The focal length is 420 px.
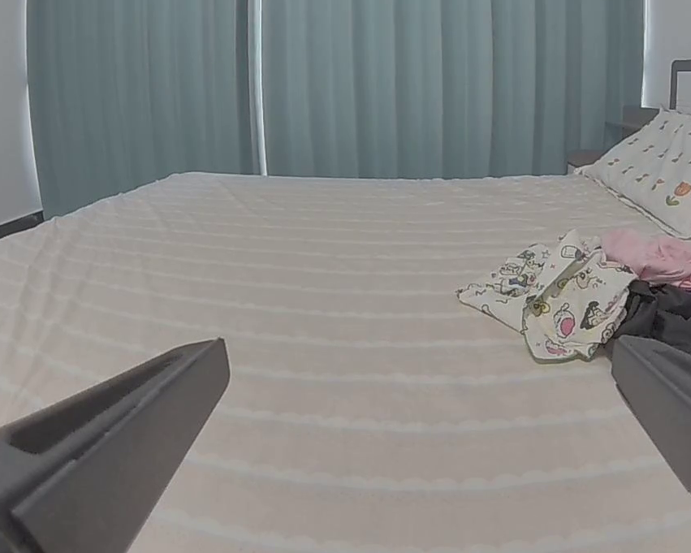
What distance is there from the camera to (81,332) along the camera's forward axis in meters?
0.652

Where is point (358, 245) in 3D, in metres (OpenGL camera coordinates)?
(0.028, 0.068, -0.962)

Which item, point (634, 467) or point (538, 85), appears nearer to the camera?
point (634, 467)

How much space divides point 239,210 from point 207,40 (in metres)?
1.109

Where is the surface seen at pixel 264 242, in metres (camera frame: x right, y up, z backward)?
(-0.190, 0.075, -0.997)

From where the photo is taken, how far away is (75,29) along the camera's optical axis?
190.1 cm

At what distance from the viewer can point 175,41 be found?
181.1 cm

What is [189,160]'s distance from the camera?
6.784 ft

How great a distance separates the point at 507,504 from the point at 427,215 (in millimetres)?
861

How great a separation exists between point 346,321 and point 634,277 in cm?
44.3

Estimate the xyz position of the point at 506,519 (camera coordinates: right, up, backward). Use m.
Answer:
(0.132, -0.226, -0.356)

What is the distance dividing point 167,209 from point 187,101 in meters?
0.972

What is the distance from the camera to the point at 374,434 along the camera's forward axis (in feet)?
1.548

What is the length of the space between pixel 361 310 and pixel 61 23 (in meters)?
2.482

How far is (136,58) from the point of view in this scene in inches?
74.60

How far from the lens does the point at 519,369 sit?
53.6 centimetres

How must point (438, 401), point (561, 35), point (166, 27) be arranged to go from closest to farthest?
point (438, 401) < point (561, 35) < point (166, 27)

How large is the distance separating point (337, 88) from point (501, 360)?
1.540 meters

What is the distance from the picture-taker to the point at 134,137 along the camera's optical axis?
209.3cm

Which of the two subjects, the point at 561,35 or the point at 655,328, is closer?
the point at 655,328

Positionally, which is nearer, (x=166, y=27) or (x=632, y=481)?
(x=632, y=481)

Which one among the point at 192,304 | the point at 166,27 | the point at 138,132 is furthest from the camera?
the point at 138,132

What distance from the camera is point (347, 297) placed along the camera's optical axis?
75.4cm
